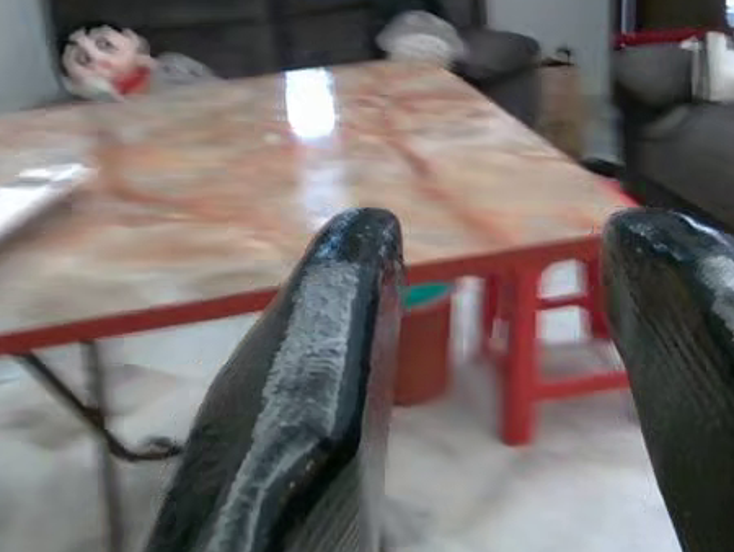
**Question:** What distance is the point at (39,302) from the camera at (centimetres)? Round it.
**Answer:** around 49 cm

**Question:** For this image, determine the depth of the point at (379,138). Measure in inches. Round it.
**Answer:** around 30 in

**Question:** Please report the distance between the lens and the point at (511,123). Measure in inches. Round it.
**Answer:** around 30 in

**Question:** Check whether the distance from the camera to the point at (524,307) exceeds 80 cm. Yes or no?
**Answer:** yes

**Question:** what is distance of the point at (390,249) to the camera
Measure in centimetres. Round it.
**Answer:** around 9 cm

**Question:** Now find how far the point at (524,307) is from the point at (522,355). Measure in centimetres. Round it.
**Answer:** around 10 cm

